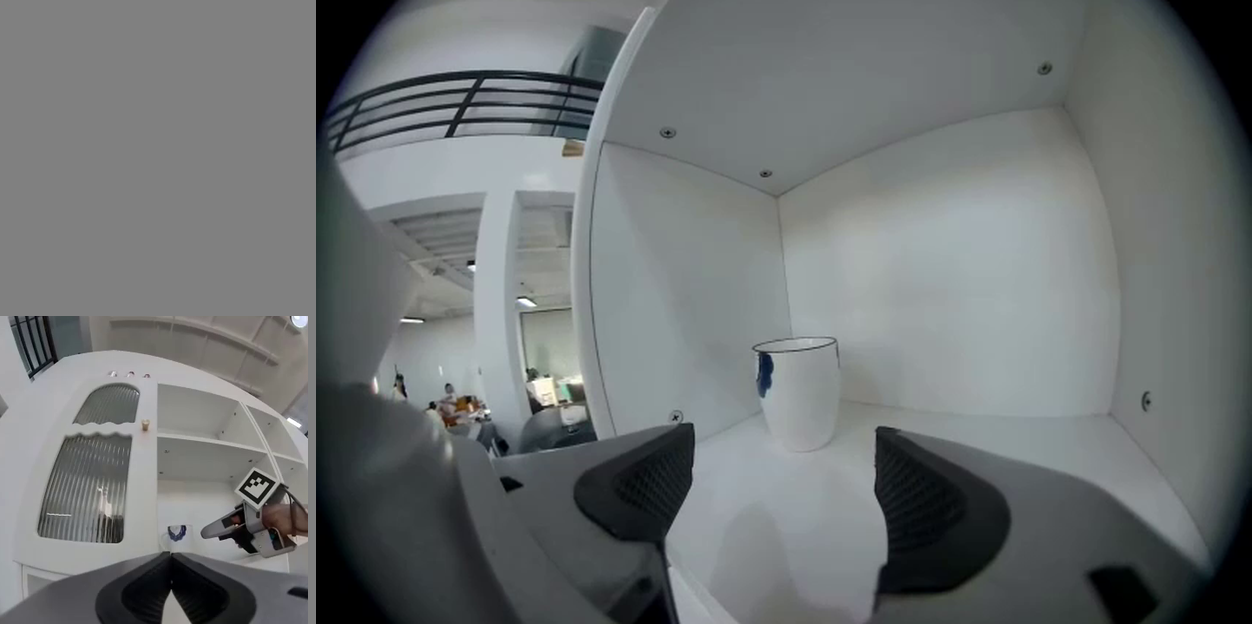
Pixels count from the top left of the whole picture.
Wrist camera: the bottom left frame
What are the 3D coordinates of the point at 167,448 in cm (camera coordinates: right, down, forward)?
(3.7, -6.4, 38.5)

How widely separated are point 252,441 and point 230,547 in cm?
45.1

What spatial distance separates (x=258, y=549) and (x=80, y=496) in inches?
13.89

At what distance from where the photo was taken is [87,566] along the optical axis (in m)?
0.177

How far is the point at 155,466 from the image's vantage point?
282mm

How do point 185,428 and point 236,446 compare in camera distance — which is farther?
point 185,428

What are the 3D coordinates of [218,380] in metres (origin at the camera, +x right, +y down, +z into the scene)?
(0.722, -1.099, 1.330)

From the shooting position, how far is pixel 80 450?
0.307 meters

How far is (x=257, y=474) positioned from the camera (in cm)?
20.3

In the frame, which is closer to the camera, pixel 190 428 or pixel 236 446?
pixel 236 446

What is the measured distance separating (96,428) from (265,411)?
2.599 ft

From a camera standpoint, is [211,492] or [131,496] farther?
[211,492]

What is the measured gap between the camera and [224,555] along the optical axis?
0.399 metres

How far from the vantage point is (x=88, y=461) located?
291mm

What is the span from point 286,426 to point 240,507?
2.373 ft

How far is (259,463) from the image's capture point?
0.402 metres

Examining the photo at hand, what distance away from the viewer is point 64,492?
250 millimetres
